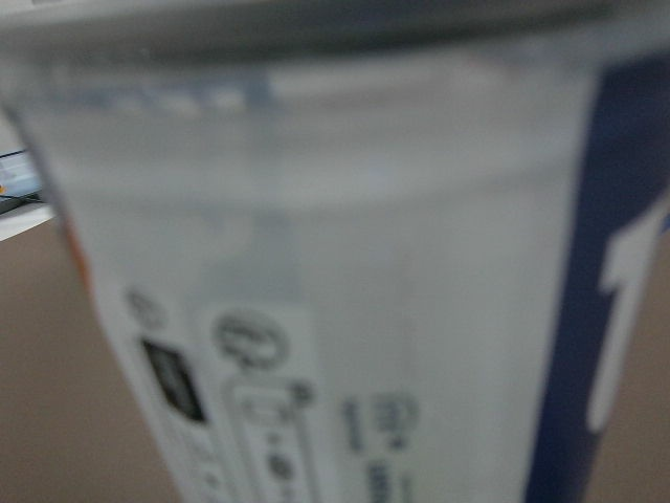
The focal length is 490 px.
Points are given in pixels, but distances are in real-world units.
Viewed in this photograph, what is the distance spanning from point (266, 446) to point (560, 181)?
0.299 feet

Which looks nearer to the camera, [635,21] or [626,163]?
[626,163]

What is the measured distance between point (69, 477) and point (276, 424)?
202 millimetres

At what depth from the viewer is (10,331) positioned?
343 mm

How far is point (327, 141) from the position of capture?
0.335ft

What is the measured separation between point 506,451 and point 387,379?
1.50 inches

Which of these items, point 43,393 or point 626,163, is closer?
point 626,163

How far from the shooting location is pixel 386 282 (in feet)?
0.316

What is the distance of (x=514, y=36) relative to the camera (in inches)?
5.28

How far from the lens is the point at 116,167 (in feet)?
0.378

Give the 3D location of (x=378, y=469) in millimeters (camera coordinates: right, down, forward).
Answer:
(9, 44, 98)

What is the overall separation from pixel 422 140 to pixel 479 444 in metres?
0.067

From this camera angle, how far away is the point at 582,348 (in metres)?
0.124

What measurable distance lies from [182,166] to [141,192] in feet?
0.043

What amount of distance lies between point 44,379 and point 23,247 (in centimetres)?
19.4

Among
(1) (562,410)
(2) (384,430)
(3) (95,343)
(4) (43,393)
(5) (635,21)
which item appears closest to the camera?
(2) (384,430)

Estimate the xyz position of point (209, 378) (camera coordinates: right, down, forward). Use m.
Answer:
(-0.027, 0.027, 0.106)

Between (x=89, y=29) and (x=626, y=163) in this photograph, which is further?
(x=89, y=29)

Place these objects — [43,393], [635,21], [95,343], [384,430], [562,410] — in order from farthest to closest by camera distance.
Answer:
1. [95,343]
2. [43,393]
3. [635,21]
4. [562,410]
5. [384,430]

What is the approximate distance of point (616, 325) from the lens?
0.131 m

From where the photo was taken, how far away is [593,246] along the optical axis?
0.123m

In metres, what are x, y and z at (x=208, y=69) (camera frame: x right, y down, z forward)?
(-0.030, -0.044, 0.117)

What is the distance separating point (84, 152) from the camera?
12.3 centimetres
